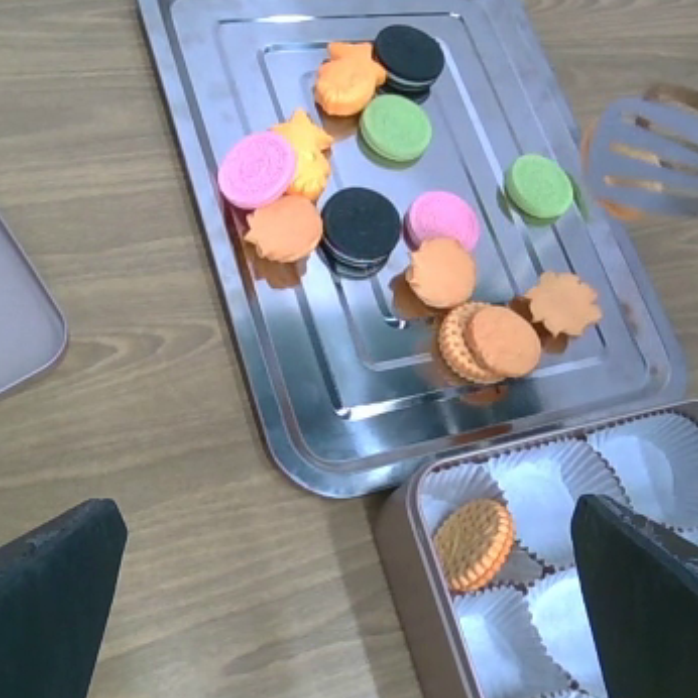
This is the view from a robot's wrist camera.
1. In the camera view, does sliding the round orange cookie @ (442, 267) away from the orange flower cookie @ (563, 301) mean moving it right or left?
Left.
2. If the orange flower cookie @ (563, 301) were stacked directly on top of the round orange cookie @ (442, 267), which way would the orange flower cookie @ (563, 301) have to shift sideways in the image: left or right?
Left.
